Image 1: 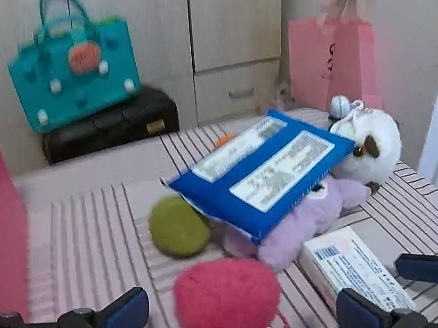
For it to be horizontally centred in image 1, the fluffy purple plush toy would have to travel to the left.
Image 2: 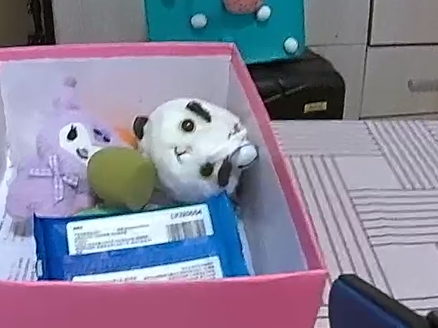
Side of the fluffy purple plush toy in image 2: left.
